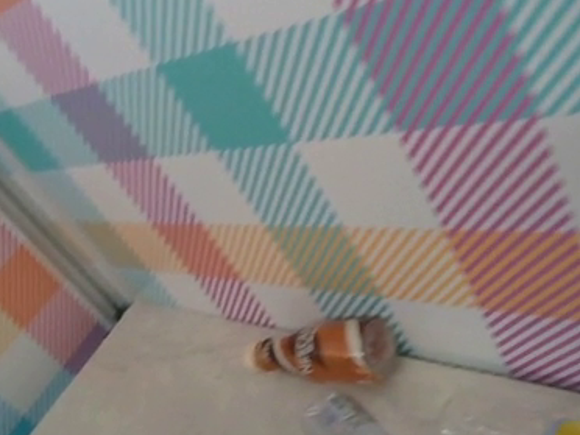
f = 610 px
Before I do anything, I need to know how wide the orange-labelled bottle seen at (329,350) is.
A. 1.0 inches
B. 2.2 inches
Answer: B
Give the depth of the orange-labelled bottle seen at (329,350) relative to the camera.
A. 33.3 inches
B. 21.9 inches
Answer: B
